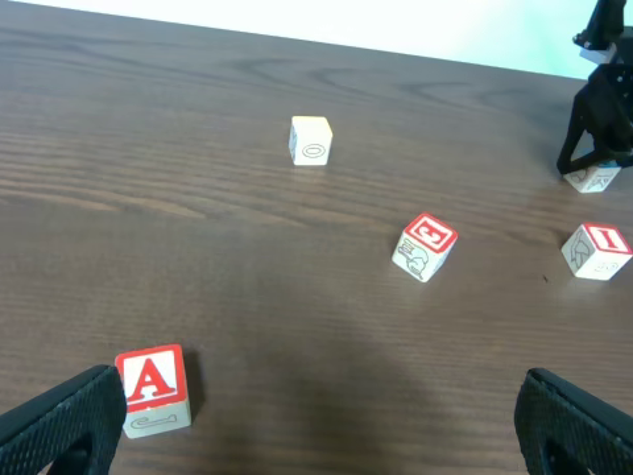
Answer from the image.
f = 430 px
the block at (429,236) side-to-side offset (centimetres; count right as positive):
+7.6
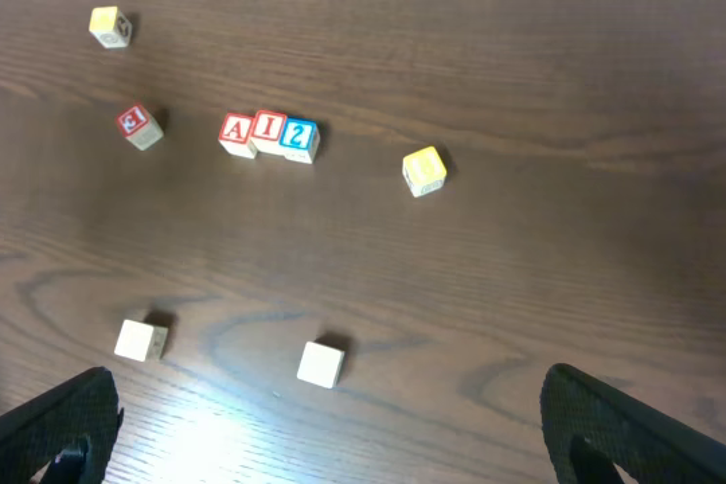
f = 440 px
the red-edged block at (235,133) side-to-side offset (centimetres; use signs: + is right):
-8.6
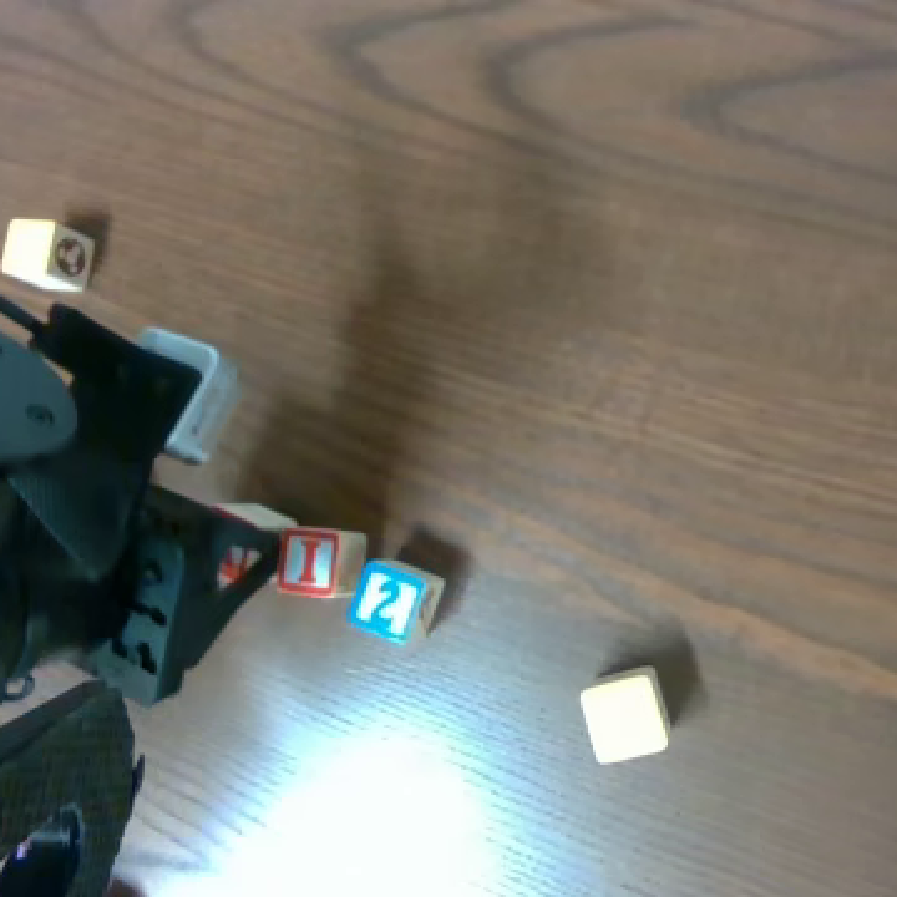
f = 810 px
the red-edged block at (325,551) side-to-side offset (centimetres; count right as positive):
-8.8
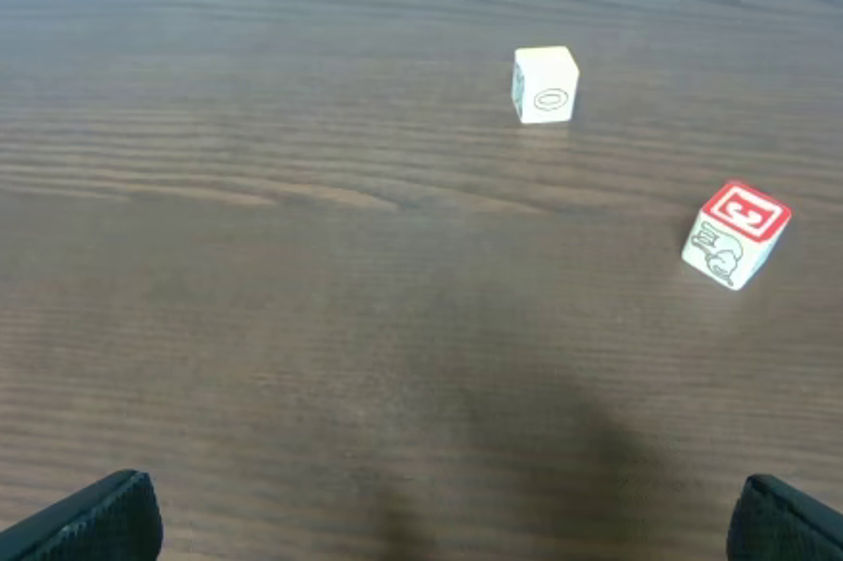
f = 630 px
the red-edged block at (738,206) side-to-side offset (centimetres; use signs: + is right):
+13.0
